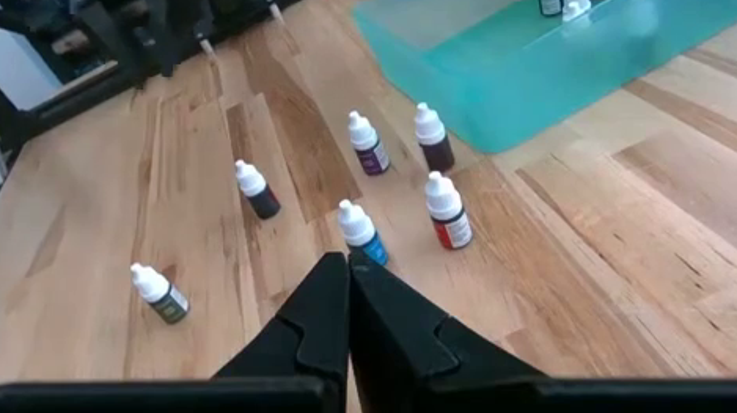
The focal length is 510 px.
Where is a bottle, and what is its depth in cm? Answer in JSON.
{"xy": [156, 288], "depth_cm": 31.4}
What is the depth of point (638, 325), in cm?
21.4
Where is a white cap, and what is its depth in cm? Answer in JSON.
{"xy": [354, 222], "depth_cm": 27.6}
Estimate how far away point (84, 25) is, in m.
0.39
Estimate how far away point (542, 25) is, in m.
0.42
